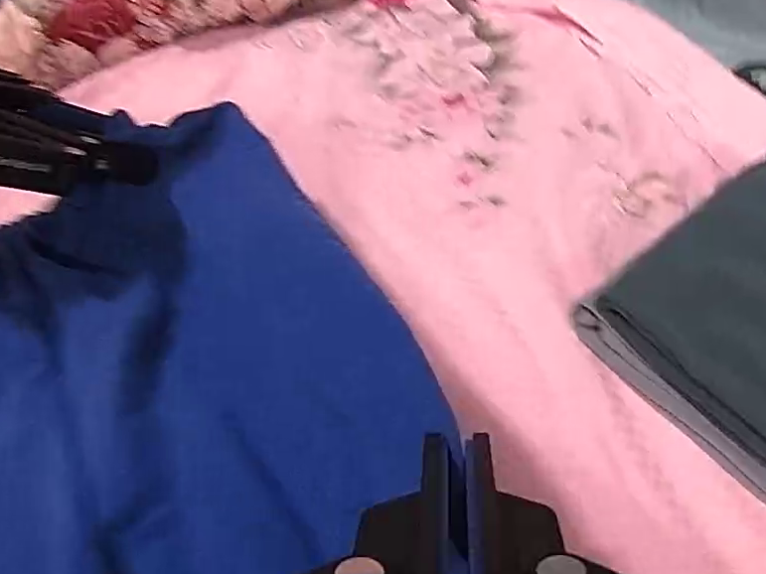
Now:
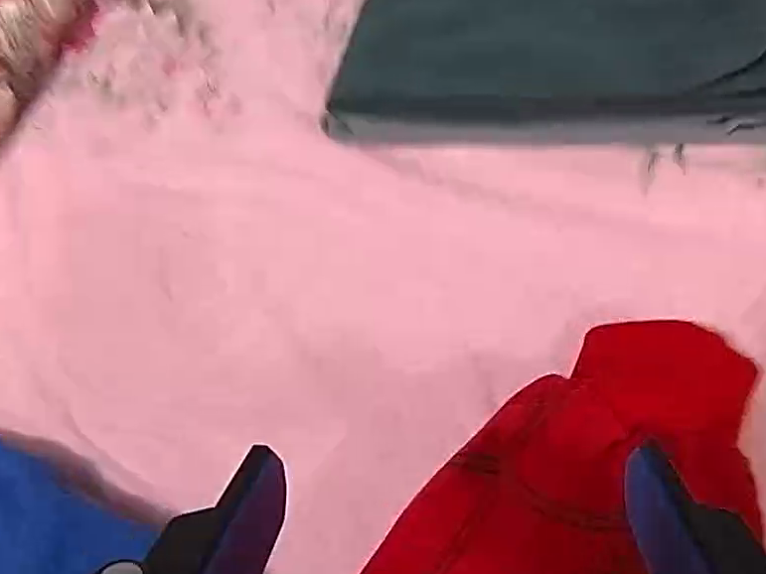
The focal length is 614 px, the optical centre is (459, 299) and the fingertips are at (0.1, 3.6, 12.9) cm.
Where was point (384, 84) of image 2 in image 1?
[661, 323]
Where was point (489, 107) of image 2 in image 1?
[738, 429]
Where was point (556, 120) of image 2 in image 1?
out of view
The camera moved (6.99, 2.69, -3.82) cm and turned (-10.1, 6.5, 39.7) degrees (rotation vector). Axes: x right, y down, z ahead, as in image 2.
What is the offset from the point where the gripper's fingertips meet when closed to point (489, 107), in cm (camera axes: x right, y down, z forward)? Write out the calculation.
Same point in image 1: (738, 429)
Lens distortion: too large to triangulate
Estimated depth ≈ 28.1 cm
Right of the camera ≈ 1.4 cm
Down from the camera ≈ -9.1 cm
Offset = (right, down, depth) - fingertips = (1.4, -9.1, 28.1) - (0.1, 3.6, 12.9) = (1.3, -12.7, 15.2) cm
Between the fingers? no
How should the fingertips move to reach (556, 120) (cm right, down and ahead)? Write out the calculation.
Same point in image 1: out of view, so can't triangulate
Estimated depth ≈ 27.8 cm
Right of the camera ≈ 4.6 cm
Down from the camera ≈ -8.4 cm
Offset = (right, down, depth) - fingertips = (4.6, -8.4, 27.8) - (0.1, 3.6, 12.9) = (4.5, -12.0, 14.9) cm
Between the fingers? no
